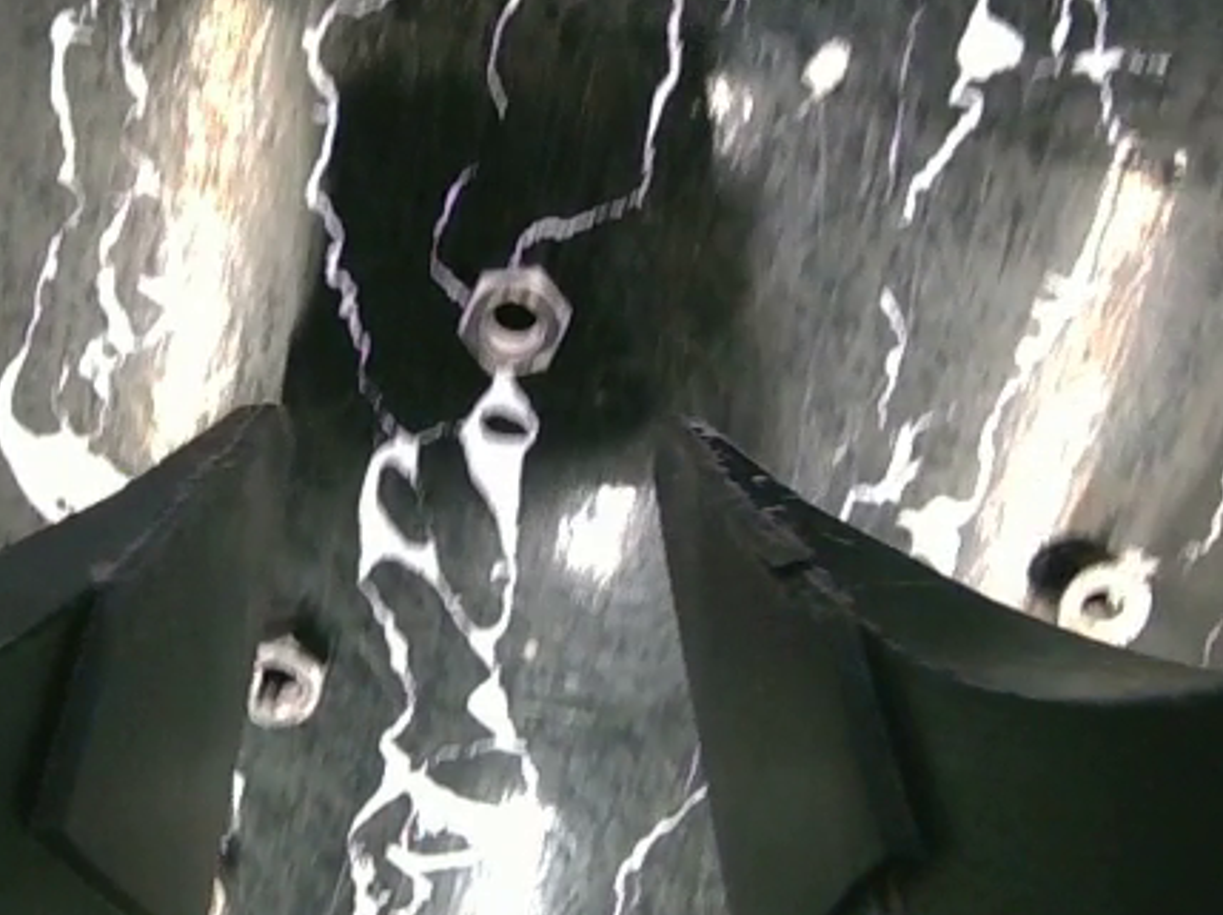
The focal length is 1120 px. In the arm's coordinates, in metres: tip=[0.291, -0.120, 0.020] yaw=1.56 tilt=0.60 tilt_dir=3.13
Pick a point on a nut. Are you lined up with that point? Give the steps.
Nut: pixel (514, 323)
Where the gripper would land, going straight down: (469, 419)
Gap right in the image ≈ 0.006 m
Gap up in the image ≈ 0.014 m
Image right, in the arm's axes = (cos(yaw), sin(yaw)) = (cos(1.56), sin(1.56)) = (0.011, 1.000)
Image up, in the arm's axes = (-sin(yaw), cos(yaw)) = (-1.000, 0.011)
Move = gap right × image right + gap up × image up = 0.006 × (0.011, 1.000) + 0.014 × (-1.000, 0.011) = (-0.014, 0.006) m
Target = tip + move = (0.291, -0.120) + (-0.014, 0.006) = (0.277, -0.114) m
Length of the move = √((-0.014)² + 0.006²) = 0.015 m
Lined up (within 0.02 m)? 0.015 < 0.02, so yes
